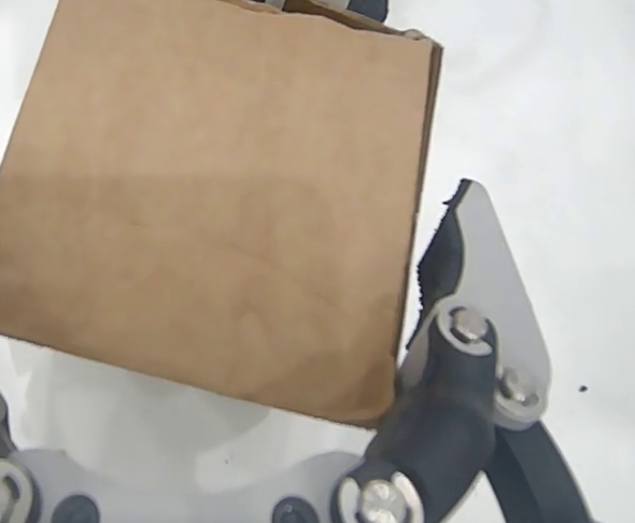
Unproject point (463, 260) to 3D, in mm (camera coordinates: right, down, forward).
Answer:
(27, -1, 106)

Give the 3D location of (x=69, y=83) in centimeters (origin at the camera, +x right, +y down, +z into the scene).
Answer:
(-4.8, -3.5, 9.2)

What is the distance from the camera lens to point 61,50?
0.092 metres

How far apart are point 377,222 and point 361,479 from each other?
0.175 ft

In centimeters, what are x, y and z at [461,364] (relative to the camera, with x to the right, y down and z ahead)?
(2.1, 1.5, 8.8)

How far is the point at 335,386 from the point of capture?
0.343 ft

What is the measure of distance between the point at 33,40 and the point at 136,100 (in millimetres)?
112

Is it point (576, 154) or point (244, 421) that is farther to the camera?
point (576, 154)

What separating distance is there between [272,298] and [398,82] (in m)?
0.055

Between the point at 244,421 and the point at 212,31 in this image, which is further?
the point at 244,421

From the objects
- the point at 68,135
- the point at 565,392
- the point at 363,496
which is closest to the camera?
the point at 363,496

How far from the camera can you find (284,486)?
0.068m

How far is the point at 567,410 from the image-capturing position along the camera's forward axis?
0.200m

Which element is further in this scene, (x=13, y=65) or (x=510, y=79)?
(x=510, y=79)

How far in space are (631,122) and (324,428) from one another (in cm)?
16.6

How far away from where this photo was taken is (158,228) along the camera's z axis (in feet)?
0.309

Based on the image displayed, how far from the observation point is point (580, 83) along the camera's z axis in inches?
8.60

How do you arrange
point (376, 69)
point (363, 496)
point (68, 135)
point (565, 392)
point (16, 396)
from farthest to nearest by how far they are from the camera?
point (565, 392) > point (16, 396) > point (376, 69) > point (68, 135) > point (363, 496)

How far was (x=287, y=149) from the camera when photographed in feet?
0.338

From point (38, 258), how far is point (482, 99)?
17.6cm

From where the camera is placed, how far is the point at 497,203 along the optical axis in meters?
0.203

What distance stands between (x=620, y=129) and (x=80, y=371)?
0.715ft

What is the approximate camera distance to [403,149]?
4.48 inches
